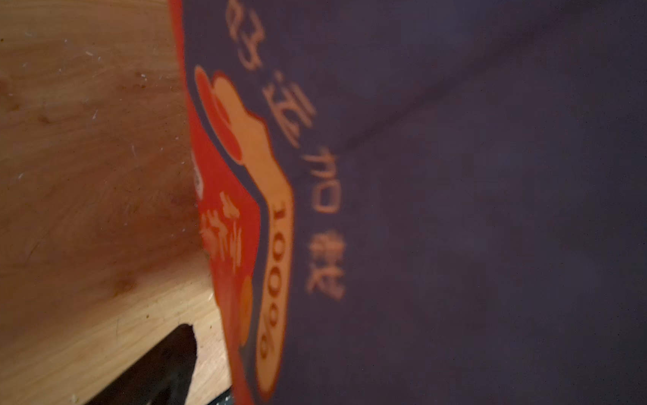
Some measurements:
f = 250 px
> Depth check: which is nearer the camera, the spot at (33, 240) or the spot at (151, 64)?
spot at (33, 240)
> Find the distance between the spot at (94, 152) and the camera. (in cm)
20.9
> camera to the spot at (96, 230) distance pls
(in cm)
20.4
